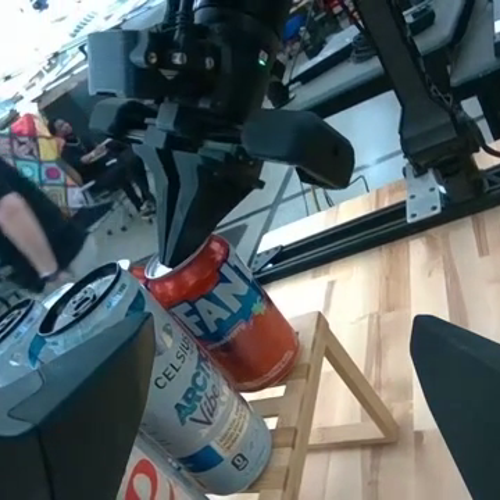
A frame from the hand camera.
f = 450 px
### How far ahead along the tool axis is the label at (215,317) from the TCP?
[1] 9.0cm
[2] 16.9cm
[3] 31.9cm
2

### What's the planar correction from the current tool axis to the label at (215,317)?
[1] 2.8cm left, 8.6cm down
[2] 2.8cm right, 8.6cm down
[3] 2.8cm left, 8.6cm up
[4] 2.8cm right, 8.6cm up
1

